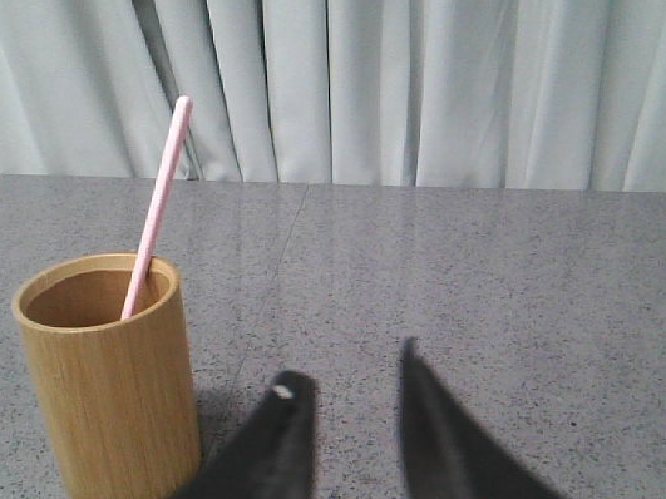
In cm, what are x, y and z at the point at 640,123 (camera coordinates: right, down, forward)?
(35.9, -14.7, 72.0)

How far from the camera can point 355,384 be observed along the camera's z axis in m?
0.453

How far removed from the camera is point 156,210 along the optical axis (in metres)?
0.351

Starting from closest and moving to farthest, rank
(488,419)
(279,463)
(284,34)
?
1. (279,463)
2. (488,419)
3. (284,34)

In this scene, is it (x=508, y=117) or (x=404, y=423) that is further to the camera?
(x=508, y=117)

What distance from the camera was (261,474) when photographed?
3.08 inches

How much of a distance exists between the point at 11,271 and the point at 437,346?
1.357 feet

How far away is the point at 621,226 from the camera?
0.681 m

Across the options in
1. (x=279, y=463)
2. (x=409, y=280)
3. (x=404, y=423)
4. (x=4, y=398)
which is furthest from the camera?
(x=409, y=280)

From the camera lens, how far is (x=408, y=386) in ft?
0.340

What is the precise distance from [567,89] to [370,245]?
0.296 metres

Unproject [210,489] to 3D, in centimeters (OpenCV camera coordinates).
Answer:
(-1.5, 2.9, 7.5)

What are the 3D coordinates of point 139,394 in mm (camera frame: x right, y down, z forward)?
(-98, 73, 317)

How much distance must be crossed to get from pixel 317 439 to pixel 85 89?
0.575m

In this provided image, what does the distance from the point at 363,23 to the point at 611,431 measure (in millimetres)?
504

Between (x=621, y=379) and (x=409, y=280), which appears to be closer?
(x=621, y=379)

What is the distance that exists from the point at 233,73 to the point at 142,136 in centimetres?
16.0

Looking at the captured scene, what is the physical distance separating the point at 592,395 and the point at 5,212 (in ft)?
2.136

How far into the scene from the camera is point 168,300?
32.0cm

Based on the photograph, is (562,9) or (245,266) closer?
(245,266)

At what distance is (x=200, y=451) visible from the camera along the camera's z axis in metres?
0.386

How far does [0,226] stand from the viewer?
699 millimetres

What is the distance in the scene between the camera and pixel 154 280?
35.3 cm
